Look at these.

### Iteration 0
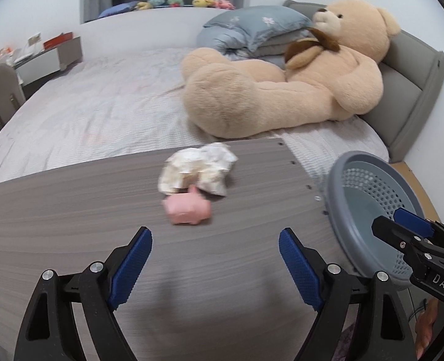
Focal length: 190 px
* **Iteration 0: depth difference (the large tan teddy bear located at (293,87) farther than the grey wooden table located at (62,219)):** 12.9 inches
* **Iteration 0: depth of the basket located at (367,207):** 13.8 inches

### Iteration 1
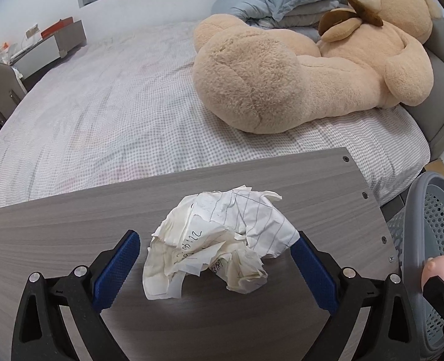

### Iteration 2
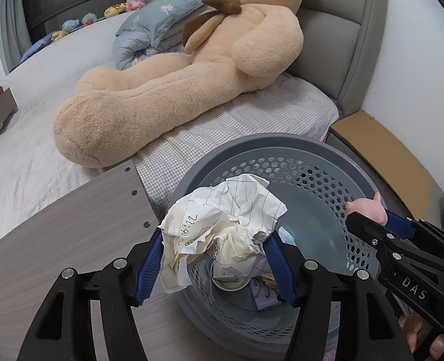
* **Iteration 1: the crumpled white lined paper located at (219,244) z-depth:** 3.8 inches
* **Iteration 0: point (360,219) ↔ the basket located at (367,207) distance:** 1.5 inches
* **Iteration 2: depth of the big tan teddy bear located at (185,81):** 16.4 inches
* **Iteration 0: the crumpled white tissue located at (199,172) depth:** 8.2 inches
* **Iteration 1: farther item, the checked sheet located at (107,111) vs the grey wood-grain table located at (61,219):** the checked sheet
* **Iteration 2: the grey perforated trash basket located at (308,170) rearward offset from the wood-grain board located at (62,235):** 3.5 inches
